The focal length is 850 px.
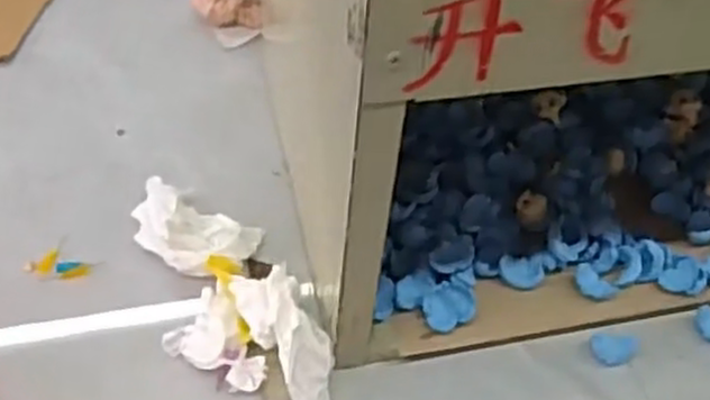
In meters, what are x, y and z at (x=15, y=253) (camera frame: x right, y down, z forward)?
(-0.218, 0.034, 0.552)

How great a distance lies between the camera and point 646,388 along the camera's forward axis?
20.23 inches

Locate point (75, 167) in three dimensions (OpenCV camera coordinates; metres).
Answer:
(-0.197, -0.023, 0.603)

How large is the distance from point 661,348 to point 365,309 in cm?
19.5

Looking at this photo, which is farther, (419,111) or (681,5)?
(419,111)

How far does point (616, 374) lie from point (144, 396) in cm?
27.8

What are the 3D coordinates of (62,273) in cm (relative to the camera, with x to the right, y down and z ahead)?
(-18.3, 4.6, 53.8)

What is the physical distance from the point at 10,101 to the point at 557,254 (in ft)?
1.361

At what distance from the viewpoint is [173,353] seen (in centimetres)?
50.3

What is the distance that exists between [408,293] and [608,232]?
0.138 meters

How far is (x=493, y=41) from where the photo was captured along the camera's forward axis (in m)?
0.343

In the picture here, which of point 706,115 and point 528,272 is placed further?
point 706,115

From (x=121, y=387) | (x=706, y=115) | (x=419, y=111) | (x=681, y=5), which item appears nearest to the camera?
(x=681, y=5)

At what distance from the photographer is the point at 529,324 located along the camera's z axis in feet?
1.709

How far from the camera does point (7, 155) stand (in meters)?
0.609

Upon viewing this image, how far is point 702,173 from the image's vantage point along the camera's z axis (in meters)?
0.590

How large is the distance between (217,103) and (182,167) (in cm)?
7.1

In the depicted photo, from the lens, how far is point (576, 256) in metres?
0.533

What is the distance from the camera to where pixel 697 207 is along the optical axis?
0.577 m

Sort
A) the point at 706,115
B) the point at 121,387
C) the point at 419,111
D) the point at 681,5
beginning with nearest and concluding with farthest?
the point at 681,5, the point at 121,387, the point at 419,111, the point at 706,115

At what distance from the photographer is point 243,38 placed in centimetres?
69.1

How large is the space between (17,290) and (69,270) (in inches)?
1.28
